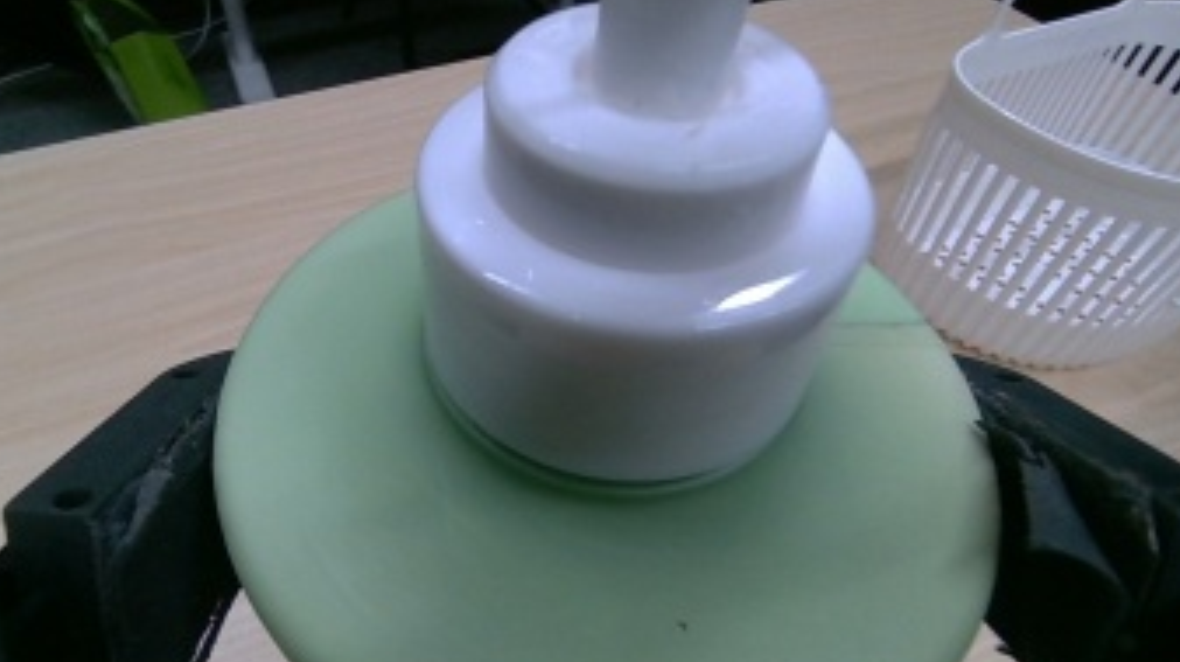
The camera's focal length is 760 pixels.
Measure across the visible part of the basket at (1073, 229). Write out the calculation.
Actual size ~ 14.8 cm
Opposite edges: (1067, 19), (1067, 366)
Size in the image = 366 - 19 = 347 px
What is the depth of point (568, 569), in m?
0.062
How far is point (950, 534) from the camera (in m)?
0.066
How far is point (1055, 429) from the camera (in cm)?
7.2
